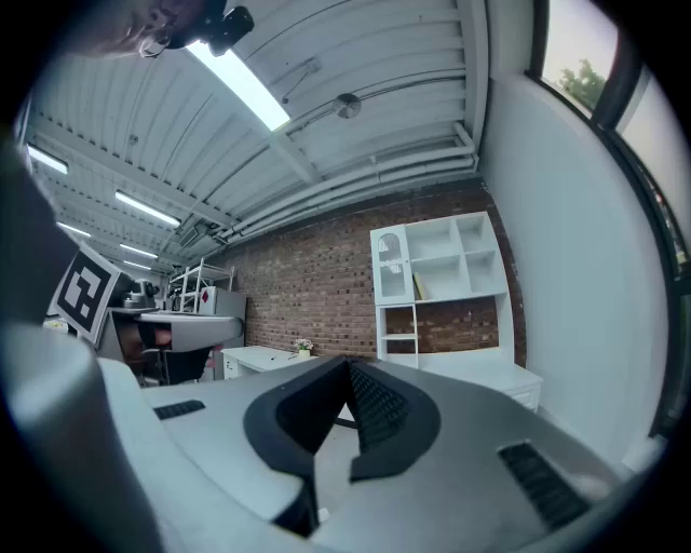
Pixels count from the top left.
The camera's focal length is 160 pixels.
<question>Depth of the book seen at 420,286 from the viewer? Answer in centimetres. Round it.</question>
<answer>Its depth is about 119 cm.</answer>
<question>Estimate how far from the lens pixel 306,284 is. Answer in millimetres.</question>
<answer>About 1995 mm from the camera.</answer>
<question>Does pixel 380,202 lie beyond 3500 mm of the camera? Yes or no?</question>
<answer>No</answer>
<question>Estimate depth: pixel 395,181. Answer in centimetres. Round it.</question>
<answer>Pixel 395,181 sits about 160 cm away.</answer>
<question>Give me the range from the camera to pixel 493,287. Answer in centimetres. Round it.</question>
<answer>The camera is 102 cm from pixel 493,287.</answer>
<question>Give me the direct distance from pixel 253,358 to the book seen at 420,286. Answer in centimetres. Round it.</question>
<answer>About 178 cm, straight-line.</answer>
